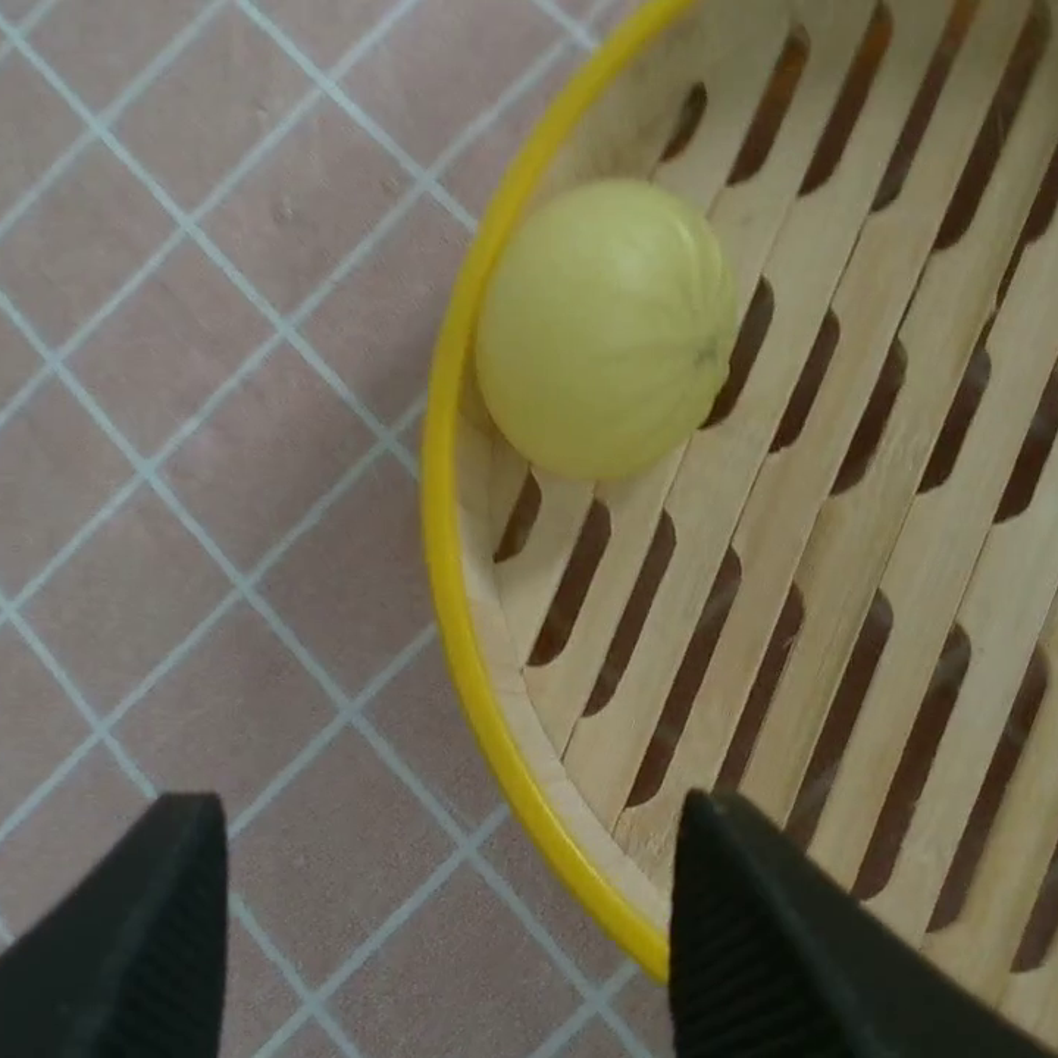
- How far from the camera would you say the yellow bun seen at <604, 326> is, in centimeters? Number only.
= 22.9
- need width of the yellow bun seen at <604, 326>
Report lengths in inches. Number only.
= 1.9
